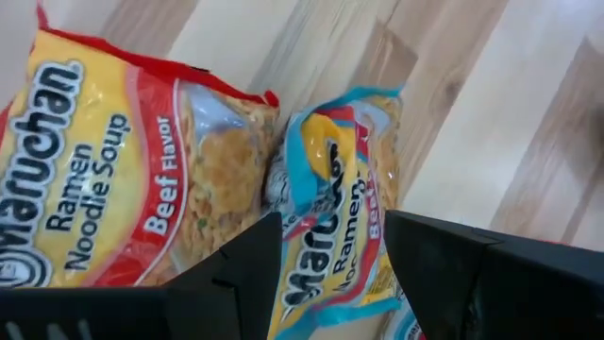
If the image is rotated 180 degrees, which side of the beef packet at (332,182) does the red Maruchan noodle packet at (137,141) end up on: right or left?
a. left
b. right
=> b.
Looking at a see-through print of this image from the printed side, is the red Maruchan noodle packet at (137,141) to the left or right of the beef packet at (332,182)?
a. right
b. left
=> b.
